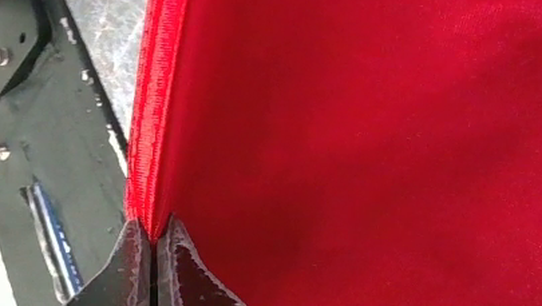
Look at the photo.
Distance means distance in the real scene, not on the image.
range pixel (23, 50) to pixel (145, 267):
228mm
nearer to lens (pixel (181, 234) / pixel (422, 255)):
Pixel (181, 234)
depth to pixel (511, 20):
154mm
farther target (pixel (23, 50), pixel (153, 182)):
Pixel (23, 50)
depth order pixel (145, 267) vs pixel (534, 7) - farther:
Pixel (534, 7)
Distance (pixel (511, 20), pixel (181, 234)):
96mm
